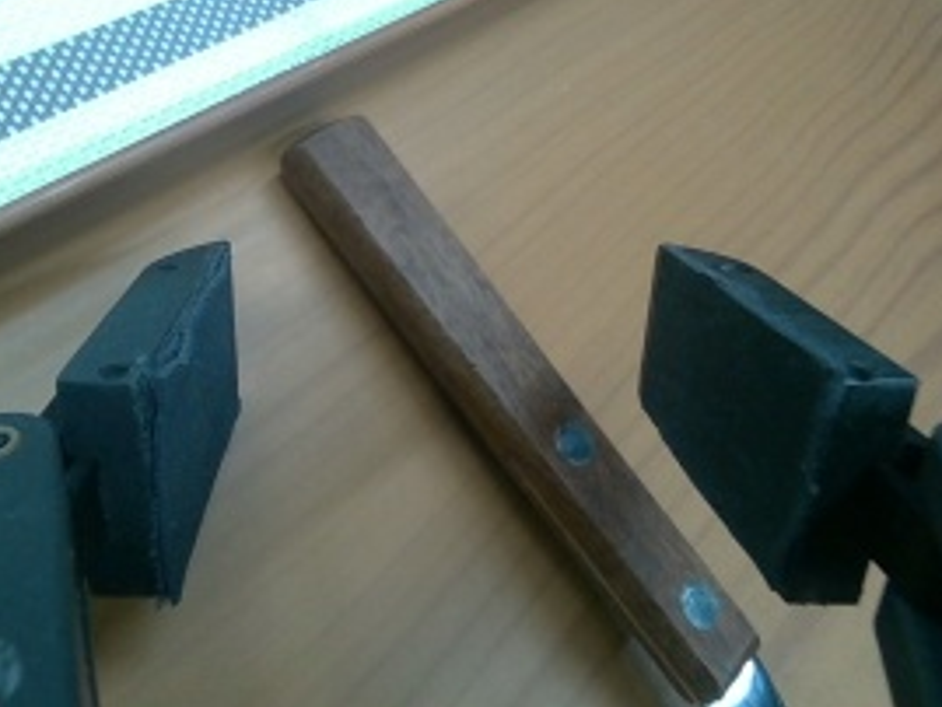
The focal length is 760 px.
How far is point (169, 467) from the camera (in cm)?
6.8
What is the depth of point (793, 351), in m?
0.072
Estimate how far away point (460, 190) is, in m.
0.137
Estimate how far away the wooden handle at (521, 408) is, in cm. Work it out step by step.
Physical size ~ 1.5 cm
Opposite edges: (482, 439), (560, 379)
Size in pixels = sqrt((560 - 482)**2 + (439 - 379)**2) = 98 px
Distance from the camera = focal length * physical size / size in pixels = 760 * 1.5 / 98 = 11.6 cm
